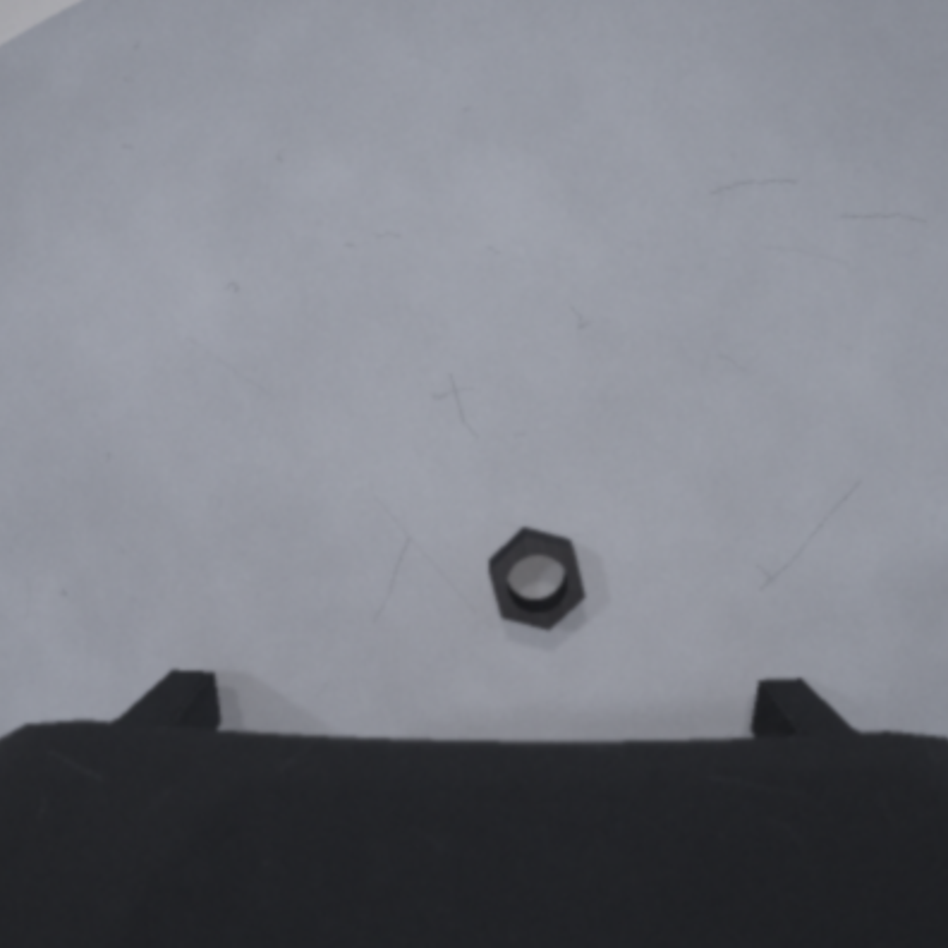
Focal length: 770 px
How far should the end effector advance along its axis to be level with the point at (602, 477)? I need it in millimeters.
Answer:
7 millimeters.
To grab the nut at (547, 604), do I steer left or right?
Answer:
Right.
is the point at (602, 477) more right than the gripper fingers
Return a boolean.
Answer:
True
